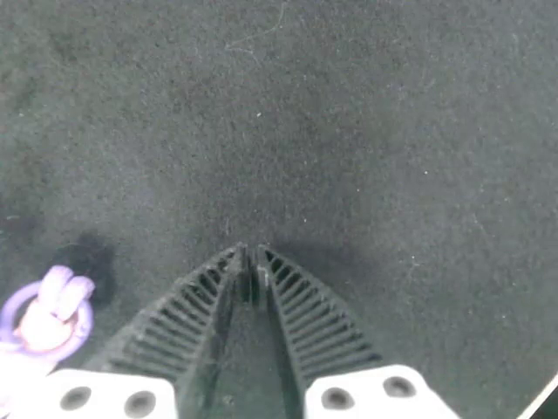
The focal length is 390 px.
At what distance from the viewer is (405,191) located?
153 mm

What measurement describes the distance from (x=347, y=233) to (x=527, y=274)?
0.073 m

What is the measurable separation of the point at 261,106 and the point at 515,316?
0.431 ft

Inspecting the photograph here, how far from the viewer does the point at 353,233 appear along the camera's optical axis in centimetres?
15.5

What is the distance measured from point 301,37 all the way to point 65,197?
10.9cm

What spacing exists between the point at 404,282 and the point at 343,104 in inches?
2.89

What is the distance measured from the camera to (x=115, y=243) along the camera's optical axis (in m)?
0.156

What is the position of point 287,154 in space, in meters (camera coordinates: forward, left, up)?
(0.158, -0.005, 0.019)

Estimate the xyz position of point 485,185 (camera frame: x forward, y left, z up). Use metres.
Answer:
(0.154, -0.082, 0.007)

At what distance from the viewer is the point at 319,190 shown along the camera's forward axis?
0.157m

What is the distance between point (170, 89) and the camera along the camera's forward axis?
0.508 ft

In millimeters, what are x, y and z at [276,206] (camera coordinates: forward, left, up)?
(159, -1, -1)

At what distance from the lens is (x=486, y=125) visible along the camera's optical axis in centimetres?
15.2

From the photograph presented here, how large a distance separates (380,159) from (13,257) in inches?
5.76

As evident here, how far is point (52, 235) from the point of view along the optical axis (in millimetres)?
154

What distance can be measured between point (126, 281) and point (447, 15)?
0.521 ft

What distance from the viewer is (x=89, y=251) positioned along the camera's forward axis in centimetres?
15.6

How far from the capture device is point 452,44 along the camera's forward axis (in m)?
0.149
